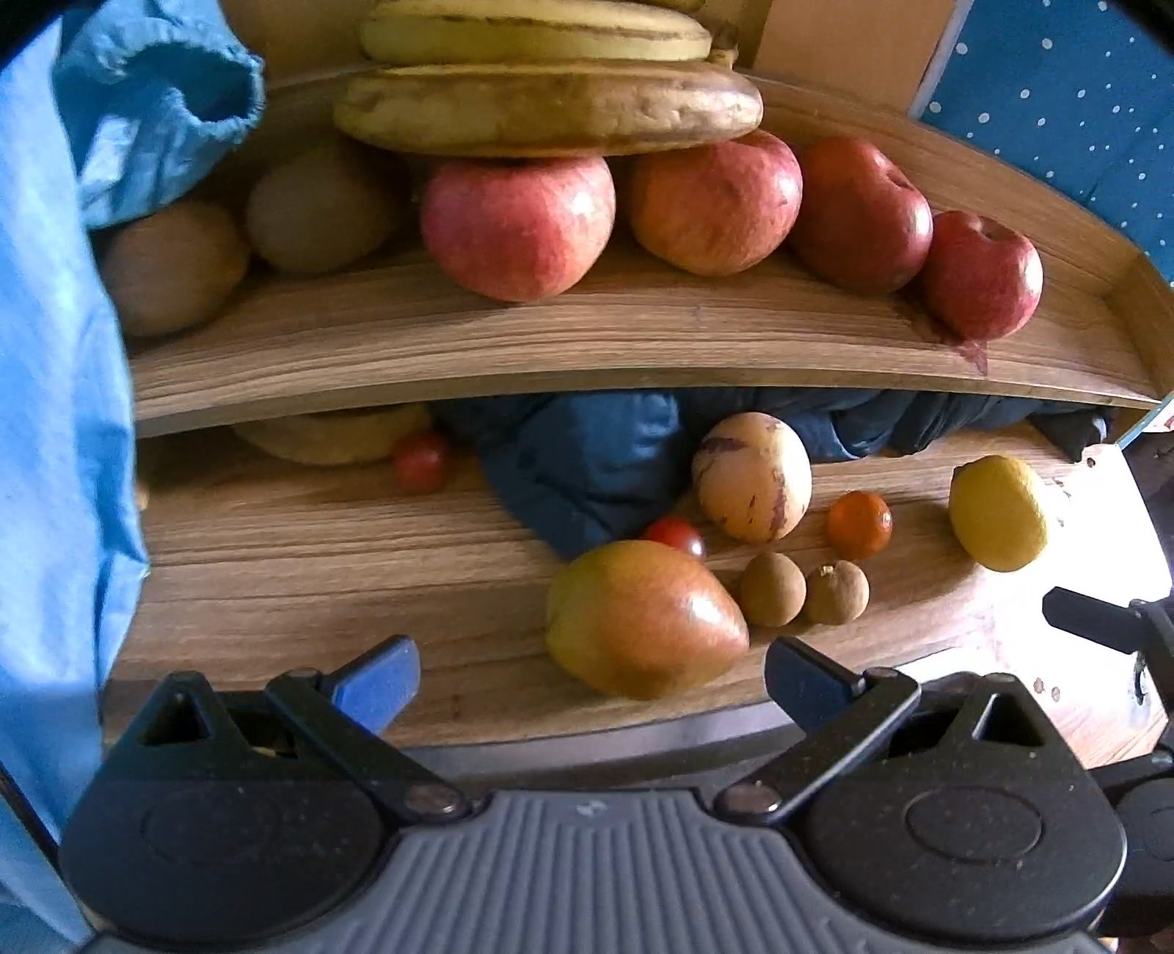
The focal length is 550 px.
Would a small pan to the right move the small orange fruit at (858, 524) closer to the edge of the picture?

No.

Which way should the camera turn, right or left, for the lemon at (998, 513) to still be visible after whatever is at the centre of the current view has left the frame?

Right.

Which would be easier to squeeze onto a nearly full shelf, the small orange fruit at (858, 524) or the red-green mango at (642, 620)?

The small orange fruit.

Claim one: the lemon at (998, 513) sits left of the red-green mango at (642, 620). Claim two: the lemon at (998, 513) sits right of the red-green mango at (642, 620). Which claim is true, the second claim or the first claim?

The second claim.

The small orange fruit at (858, 524) never gets reached by a sideways scan starting at the image centre if the scan goes which way, left or right?

Left.

